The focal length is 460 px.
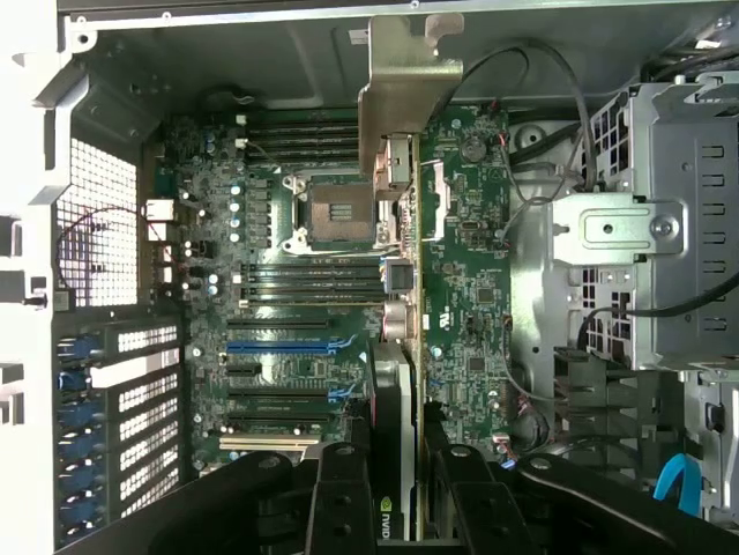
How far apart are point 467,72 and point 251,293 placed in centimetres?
24.4

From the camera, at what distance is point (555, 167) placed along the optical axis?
39.5cm

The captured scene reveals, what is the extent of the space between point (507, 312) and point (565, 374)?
7.5cm

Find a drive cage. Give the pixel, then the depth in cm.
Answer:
(646, 232), 30.3 cm

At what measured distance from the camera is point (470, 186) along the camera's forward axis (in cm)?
38.8

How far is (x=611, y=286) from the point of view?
0.338 m

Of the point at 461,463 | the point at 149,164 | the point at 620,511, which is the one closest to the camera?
the point at 620,511

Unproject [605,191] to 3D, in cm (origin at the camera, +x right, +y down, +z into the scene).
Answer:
(17.1, -6.6, 32.6)

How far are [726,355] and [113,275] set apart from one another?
435 mm

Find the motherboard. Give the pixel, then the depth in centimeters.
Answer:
[288,253], 39.7 centimeters

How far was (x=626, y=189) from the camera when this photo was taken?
0.312 meters

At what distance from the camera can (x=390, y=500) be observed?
0.125 m

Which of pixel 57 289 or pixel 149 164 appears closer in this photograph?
pixel 57 289

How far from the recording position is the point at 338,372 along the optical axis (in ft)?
1.292

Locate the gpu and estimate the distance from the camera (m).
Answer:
(398, 380), 0.133 m

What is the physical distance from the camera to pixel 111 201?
1.102ft

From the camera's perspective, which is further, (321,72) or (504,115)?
(504,115)

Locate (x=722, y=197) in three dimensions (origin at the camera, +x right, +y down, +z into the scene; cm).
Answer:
(23.8, -5.8, 30.2)

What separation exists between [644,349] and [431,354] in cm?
15.8

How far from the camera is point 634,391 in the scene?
1.001 ft
